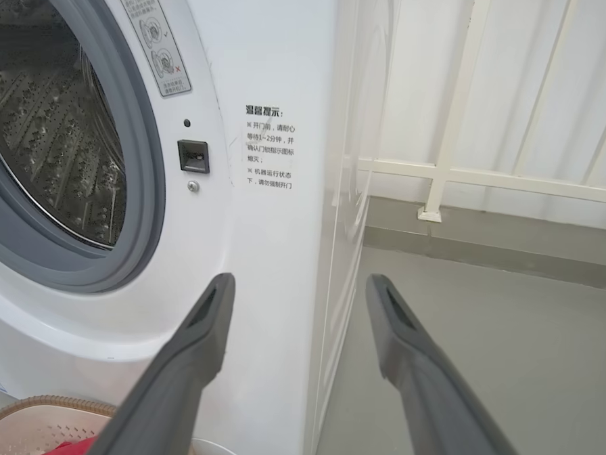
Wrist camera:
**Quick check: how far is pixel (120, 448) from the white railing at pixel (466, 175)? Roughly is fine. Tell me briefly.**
Looks like 116 centimeters.

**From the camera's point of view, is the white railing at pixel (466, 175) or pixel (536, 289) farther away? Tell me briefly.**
The white railing at pixel (466, 175) is the more distant one.

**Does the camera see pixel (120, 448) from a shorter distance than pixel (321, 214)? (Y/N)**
Y

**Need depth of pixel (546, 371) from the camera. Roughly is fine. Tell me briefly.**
About 67 centimeters from the camera.

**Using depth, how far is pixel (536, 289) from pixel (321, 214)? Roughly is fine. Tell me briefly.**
My estimate is 97 centimeters.

